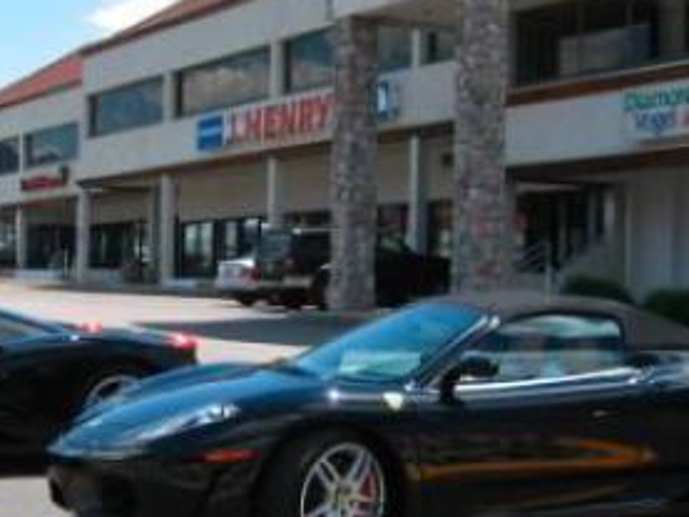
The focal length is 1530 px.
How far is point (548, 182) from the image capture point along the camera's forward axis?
3229 centimetres

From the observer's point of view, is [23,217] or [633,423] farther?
[23,217]

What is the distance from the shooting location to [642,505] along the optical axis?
7622mm

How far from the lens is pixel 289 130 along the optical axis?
1570 inches

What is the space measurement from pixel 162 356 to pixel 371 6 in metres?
22.9

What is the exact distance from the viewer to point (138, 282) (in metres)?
54.2

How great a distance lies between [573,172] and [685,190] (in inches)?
91.4

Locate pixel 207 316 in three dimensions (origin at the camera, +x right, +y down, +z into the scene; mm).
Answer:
(-2652, 1133, 29472)

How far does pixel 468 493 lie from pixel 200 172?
137ft

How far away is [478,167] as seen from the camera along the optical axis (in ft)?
99.1

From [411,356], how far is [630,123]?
21.5 meters

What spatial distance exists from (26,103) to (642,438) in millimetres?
58347

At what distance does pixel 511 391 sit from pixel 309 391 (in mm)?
1034

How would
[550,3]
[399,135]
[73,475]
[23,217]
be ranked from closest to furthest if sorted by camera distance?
1. [73,475]
2. [550,3]
3. [399,135]
4. [23,217]

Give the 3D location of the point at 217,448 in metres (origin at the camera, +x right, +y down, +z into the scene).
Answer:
(-0.56, 0.84, 6.72)

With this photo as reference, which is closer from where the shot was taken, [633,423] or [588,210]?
[633,423]

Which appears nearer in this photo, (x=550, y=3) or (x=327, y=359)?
(x=327, y=359)

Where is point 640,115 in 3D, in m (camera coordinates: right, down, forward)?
(5.33, -2.58, 28.01)

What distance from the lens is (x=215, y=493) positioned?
673cm

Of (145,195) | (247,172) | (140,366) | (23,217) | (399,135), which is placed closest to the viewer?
(140,366)

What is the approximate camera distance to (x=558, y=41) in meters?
31.6

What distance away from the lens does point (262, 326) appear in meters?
26.8

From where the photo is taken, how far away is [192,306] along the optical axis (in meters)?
33.7
